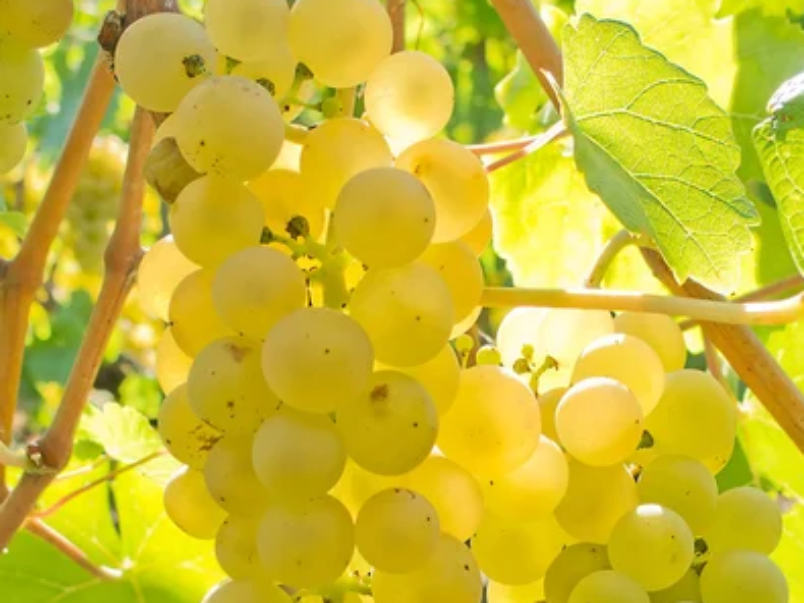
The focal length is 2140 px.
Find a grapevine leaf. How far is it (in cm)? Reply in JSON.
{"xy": [656, 149], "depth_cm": 34.5}
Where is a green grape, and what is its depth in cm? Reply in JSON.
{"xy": [491, 422], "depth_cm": 32.0}
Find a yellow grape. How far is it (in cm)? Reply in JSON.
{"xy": [318, 359], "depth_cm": 29.0}
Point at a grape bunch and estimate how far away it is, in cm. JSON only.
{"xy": [442, 475], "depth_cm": 31.8}
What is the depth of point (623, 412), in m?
0.325
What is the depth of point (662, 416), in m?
0.345
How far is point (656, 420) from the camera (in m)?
0.345
